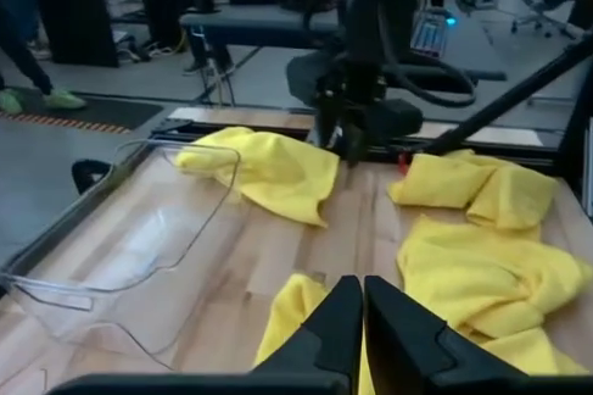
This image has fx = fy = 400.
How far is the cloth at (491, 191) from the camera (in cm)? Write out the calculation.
Real size ≈ 20.2 cm
Endpoints: (409, 170), (550, 207)
Size in the image = √((550 - 409)² + (207 - 170)²) = 146 px
Depth = focal length × real size / size in the image = 400 × 20.2 / 146 = 55.3 cm
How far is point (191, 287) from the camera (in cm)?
46.4
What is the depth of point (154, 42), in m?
4.127
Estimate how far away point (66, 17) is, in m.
3.527
